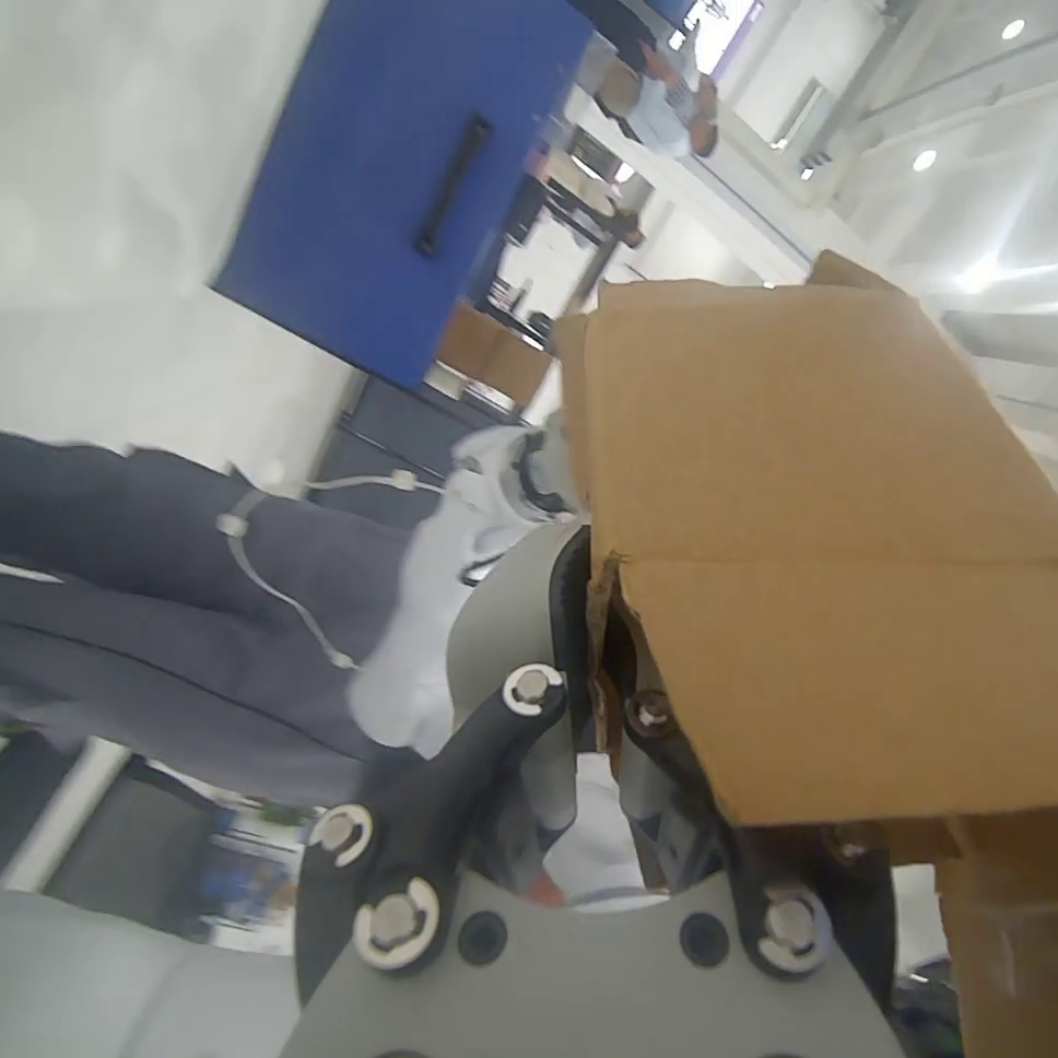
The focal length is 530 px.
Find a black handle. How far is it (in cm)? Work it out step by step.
Position in the image: (477, 130)
Edge pixels: (420, 252), (484, 119)
Apparent size = √((484 - 420)² + (252 - 119)²) = 148 px
Actual size ≈ 13.6 cm
Distance from the camera = focal length × actual size / apparent size = 530 × 13.6 / 148 = 48.7 cm
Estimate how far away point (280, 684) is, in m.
0.661
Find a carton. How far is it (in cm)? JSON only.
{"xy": [876, 614], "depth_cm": 8.2}
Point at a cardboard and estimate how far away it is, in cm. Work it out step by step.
Position in the image: (477, 347)
Edge pixels: (479, 380), (507, 328)
Apparent size = √((507 - 479)² + (380 - 328)²) = 59 px
Actual size ≈ 8.1 cm
Distance from the camera = focal length × actual size / apparent size = 530 × 8.1 / 59 = 72.8 cm
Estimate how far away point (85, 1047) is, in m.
0.233
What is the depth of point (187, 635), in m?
0.634
